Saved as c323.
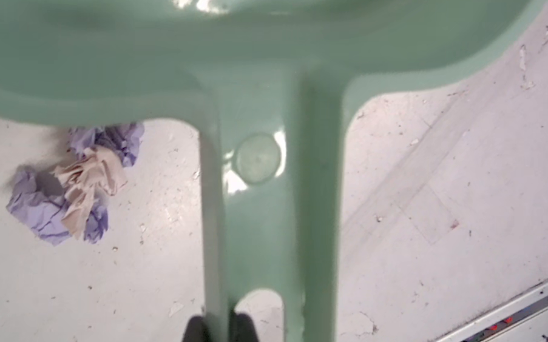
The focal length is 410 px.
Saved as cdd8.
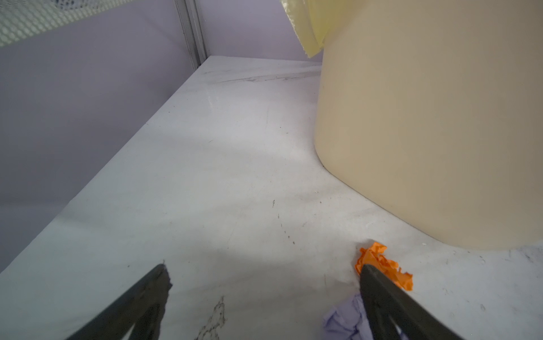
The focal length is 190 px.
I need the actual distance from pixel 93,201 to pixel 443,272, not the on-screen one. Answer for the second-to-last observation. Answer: Approx. 7.7 inches.
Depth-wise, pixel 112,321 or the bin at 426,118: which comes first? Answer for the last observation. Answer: Pixel 112,321.
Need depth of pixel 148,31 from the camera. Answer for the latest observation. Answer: Approx. 12.6 inches.
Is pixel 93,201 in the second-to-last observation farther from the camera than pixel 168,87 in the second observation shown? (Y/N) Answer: N.
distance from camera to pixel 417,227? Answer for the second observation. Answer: Approx. 6.2 inches.
